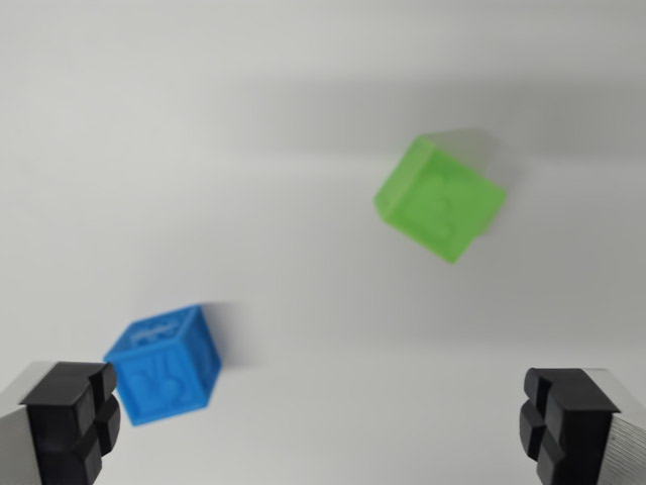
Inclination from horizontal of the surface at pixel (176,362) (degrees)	3
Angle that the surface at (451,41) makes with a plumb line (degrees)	90
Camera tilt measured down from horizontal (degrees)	74
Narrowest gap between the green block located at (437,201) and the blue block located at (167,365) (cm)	14.6
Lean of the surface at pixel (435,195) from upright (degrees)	88
